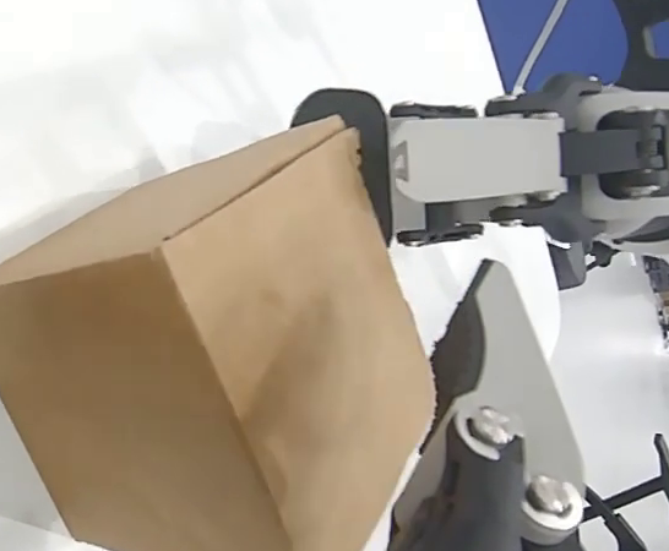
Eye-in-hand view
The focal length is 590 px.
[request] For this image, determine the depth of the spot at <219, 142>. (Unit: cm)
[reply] The depth is 24.2 centimeters.
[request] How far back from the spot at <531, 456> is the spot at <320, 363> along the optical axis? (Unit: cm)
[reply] Roughly 3.4 centimeters farther from the camera.
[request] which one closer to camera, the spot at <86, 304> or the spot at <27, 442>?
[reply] The spot at <86, 304> sits closer.
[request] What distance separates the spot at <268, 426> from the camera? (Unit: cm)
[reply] Around 11.2 centimeters.
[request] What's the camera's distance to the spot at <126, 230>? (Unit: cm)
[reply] Somewhere near 11.8 centimeters.
